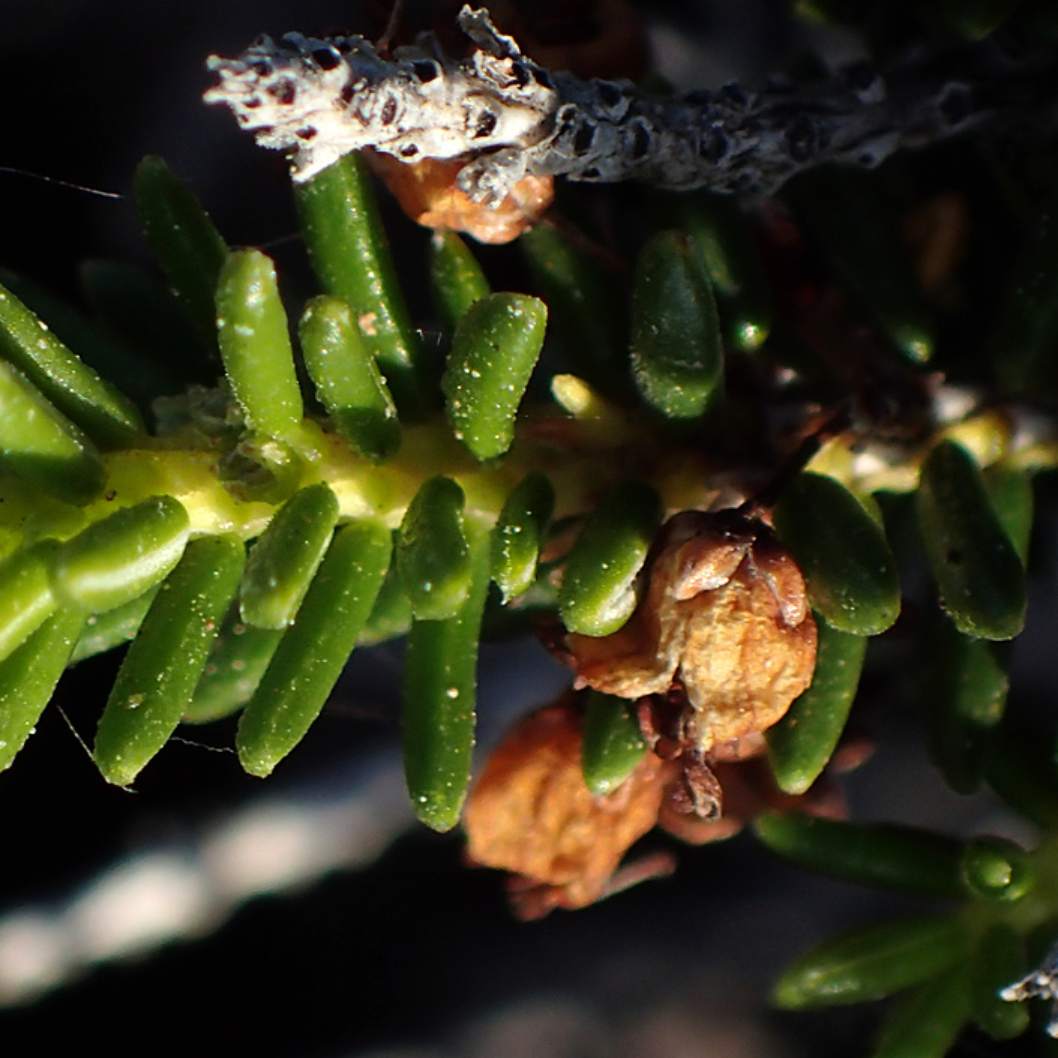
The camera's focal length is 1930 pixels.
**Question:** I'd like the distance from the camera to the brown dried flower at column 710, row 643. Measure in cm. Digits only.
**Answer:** 3.4

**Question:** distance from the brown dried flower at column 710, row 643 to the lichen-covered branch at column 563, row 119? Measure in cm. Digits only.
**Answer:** 1.0

